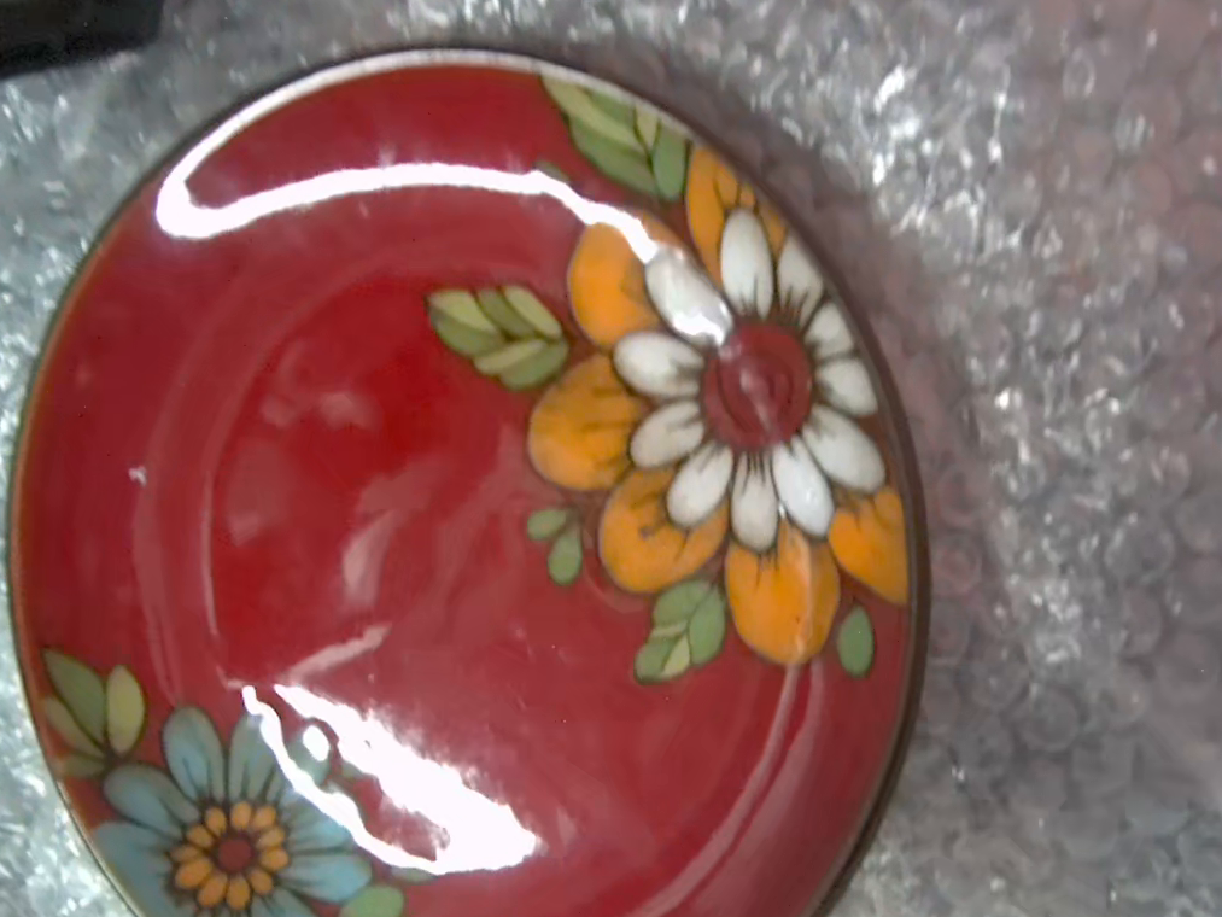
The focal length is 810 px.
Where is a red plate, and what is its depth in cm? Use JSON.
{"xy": [465, 561], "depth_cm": 14.7}
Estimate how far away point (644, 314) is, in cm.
13.7
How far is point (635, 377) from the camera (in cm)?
13.9
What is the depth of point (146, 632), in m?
0.151
